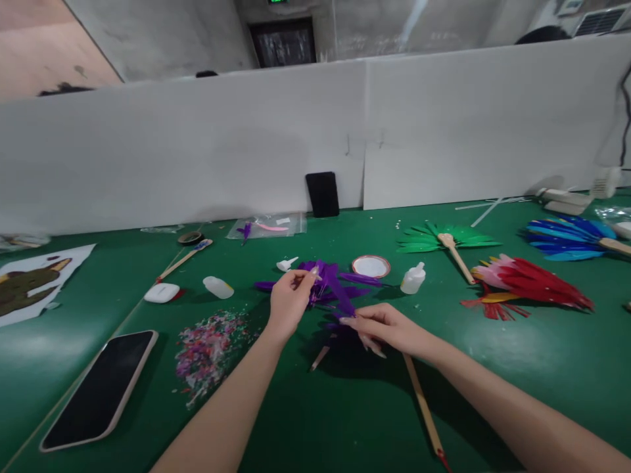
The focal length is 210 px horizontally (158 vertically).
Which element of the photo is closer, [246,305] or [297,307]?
[297,307]

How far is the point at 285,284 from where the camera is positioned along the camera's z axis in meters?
0.308

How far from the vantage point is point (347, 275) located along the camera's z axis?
1.272ft

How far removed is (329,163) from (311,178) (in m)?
0.064

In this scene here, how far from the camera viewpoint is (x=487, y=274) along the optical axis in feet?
1.143

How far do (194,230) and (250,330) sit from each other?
0.456m

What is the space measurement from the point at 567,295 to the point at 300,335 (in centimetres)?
42.3

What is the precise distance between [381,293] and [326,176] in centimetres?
38.7

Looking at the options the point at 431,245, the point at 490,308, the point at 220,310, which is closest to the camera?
the point at 490,308

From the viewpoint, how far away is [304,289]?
0.982ft

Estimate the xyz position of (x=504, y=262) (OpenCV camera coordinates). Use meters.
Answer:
(0.347, 0.063, 0.361)

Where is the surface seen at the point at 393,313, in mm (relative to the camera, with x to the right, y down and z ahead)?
(94, 123, 245)

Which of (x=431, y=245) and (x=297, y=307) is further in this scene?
(x=431, y=245)

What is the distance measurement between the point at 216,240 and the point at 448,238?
57.9 centimetres

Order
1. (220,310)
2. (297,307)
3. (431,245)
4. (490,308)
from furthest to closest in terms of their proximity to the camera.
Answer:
1. (431,245)
2. (220,310)
3. (490,308)
4. (297,307)

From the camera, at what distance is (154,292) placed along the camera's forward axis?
0.428 metres

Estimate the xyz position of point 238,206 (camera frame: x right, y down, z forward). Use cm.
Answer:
(-23.0, -12.0, 64.2)

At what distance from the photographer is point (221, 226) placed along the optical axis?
2.090ft

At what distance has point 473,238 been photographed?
1.465 feet

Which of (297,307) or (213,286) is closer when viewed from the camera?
(297,307)

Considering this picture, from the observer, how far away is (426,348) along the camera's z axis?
8.38 inches

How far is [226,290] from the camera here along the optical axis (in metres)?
0.401

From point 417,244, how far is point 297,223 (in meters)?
0.325
